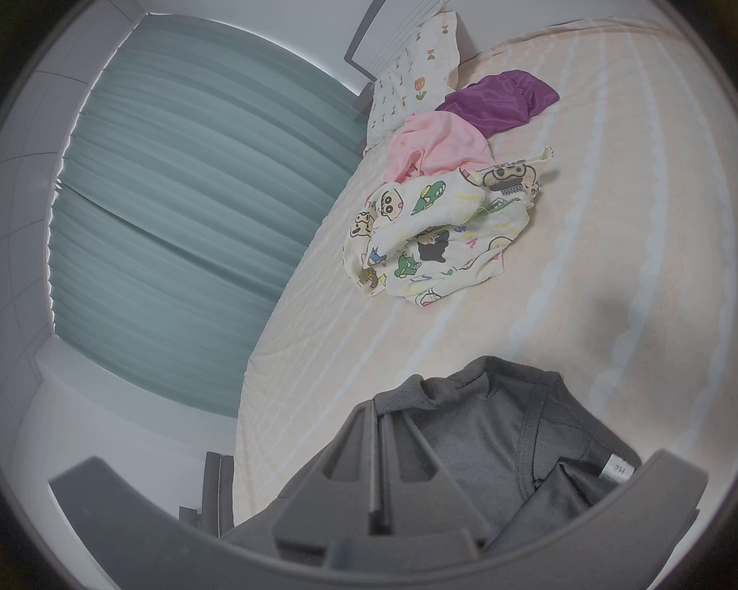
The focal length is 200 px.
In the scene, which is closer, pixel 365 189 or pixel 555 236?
pixel 555 236

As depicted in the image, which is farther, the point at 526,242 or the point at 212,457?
the point at 212,457

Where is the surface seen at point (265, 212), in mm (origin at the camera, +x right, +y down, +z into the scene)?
(-727, -576, 1290)

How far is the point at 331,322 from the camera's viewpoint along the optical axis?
443 millimetres

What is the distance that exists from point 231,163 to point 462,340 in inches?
63.78

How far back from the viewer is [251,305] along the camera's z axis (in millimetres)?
1518

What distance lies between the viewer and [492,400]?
12.4 cm

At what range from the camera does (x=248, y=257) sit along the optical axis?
4.495 ft

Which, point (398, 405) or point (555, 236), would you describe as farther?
point (555, 236)

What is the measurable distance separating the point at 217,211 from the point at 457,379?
1640mm

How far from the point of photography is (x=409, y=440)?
0.060 metres

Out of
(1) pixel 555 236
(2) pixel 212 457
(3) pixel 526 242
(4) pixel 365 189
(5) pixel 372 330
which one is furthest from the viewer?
(2) pixel 212 457

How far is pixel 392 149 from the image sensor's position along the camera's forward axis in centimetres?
36.0

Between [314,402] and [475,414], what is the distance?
31.5cm

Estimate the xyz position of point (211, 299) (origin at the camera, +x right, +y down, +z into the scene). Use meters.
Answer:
(-1.248, 0.034, 1.374)

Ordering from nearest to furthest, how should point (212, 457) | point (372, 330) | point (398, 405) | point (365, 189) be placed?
1. point (398, 405)
2. point (372, 330)
3. point (365, 189)
4. point (212, 457)

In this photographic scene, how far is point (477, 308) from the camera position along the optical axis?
0.184 m

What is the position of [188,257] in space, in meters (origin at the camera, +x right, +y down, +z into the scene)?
(-1.324, -0.280, 1.186)

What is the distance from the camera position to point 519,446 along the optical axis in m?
0.095

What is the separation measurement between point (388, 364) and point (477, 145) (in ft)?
1.100

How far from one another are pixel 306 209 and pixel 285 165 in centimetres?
34.9

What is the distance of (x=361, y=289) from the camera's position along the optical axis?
33.8cm

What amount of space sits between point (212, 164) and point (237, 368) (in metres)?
1.738
